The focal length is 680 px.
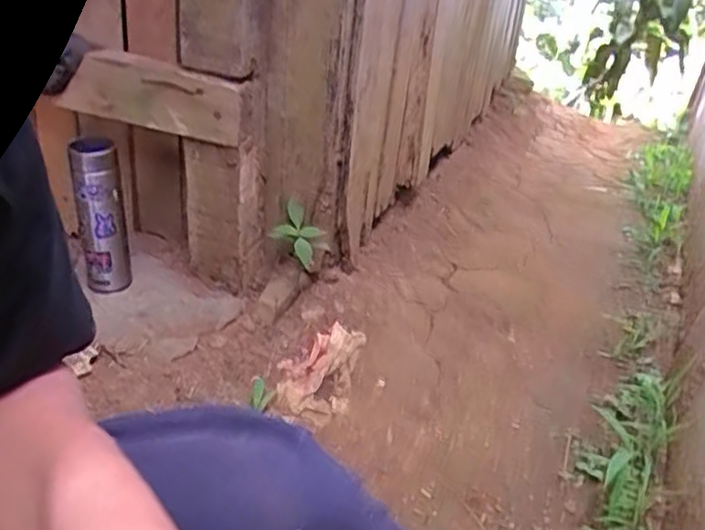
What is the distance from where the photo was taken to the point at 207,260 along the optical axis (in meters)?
1.116

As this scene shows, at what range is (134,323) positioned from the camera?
3.358 feet

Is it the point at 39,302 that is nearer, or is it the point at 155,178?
the point at 39,302

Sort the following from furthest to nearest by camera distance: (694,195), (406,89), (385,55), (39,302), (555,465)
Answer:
1. (694,195)
2. (406,89)
3. (385,55)
4. (555,465)
5. (39,302)

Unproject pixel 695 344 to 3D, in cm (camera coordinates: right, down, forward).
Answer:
(55.3, 12.9, 109.6)

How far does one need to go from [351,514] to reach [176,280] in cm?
82.1

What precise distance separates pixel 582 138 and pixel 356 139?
6.216 ft

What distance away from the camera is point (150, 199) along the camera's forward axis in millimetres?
1216

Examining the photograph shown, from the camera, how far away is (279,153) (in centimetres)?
107.2

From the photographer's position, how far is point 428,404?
1.047m

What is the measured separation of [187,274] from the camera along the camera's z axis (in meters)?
1.133

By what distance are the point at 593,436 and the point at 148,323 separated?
2.305ft

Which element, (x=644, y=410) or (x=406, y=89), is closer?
(x=644, y=410)

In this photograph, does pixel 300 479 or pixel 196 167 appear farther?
pixel 196 167

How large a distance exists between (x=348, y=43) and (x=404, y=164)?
444 millimetres

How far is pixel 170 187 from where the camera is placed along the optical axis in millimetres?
1209

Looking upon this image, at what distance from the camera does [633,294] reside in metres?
1.490

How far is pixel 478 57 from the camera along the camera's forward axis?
2000 millimetres

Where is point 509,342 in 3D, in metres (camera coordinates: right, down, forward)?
(0.287, 0.141, 1.246)

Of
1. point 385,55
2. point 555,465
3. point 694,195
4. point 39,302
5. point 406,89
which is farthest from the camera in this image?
point 694,195

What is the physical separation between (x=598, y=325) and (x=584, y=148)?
148.0cm

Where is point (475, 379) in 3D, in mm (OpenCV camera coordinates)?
(209, 195, 1159)

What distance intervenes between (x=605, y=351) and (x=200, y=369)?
75.4 cm
